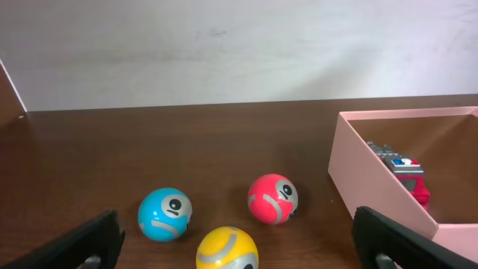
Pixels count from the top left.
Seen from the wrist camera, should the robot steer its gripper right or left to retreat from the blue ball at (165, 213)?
right

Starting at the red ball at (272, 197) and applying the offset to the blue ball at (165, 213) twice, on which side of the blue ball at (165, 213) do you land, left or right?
left

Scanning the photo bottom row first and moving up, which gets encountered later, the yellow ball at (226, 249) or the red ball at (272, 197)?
the red ball

